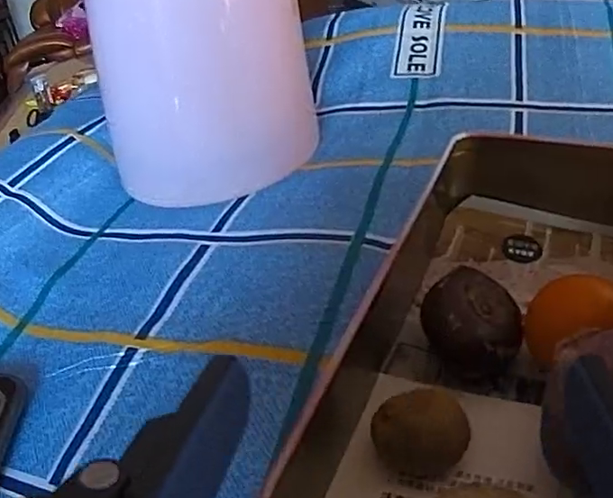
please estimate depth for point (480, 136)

Its depth is about 23.7 cm.

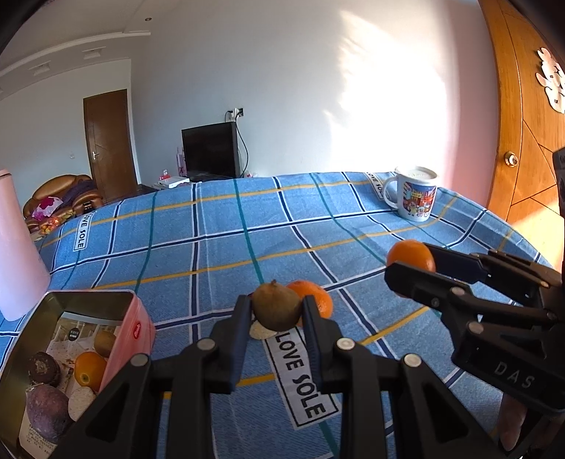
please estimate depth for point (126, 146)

Its depth is about 321.7 cm.

